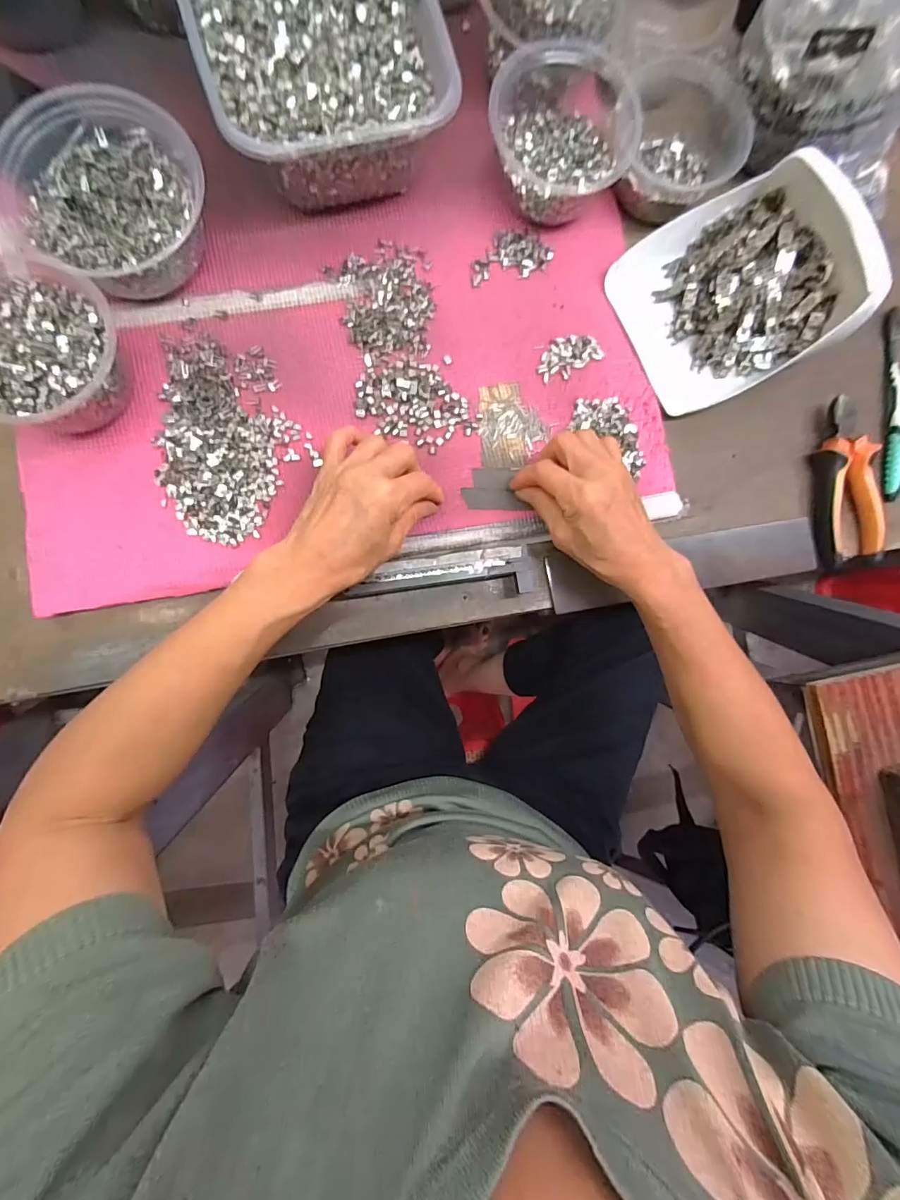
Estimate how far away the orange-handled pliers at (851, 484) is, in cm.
42.2
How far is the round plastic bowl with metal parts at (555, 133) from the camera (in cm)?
38.2
